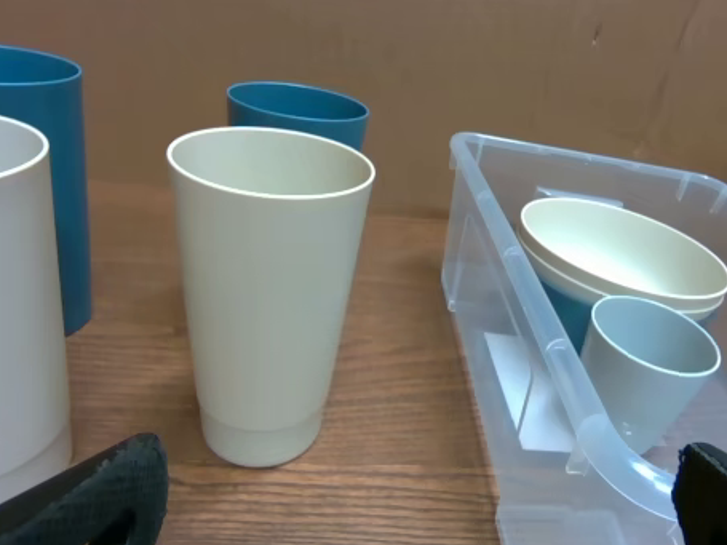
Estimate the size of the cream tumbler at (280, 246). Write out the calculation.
Physical span: about 17.8 cm
Edges: (266, 128), (306, 449)
Span in the image = sqrt((306 - 266)^2 + (449 - 128)^2) = 323 px
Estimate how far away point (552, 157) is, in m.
0.480
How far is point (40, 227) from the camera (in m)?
0.196
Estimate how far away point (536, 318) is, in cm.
22.3
